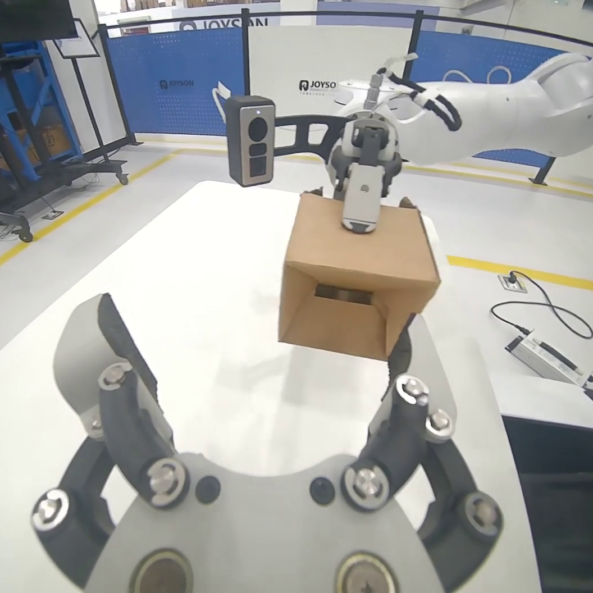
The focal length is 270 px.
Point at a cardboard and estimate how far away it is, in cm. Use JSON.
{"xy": [394, 274], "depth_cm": 13.7}
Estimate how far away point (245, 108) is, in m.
0.20
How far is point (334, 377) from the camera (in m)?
0.32
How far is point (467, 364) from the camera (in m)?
0.34
